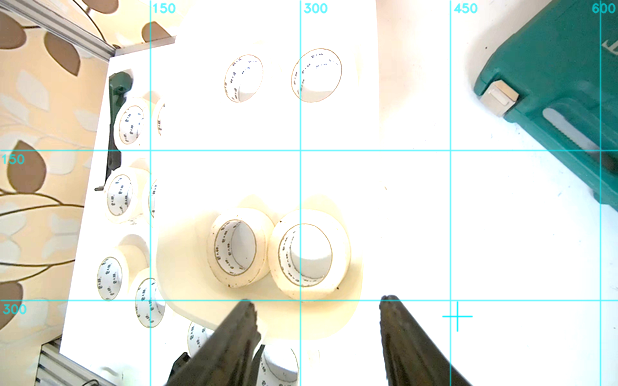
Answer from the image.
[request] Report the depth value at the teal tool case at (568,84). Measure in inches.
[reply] I'd say 8.5 in.
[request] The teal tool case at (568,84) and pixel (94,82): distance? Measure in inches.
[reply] It comes to 37.9 in.
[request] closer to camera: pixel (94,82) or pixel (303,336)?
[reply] Pixel (303,336), it seems.
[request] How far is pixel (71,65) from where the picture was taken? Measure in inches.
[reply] Looks like 22.0 in.
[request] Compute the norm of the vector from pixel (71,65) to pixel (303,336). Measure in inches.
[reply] Roughly 32.5 in in a straight line.
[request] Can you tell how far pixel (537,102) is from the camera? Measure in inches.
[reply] Its depth is about 8.9 in.
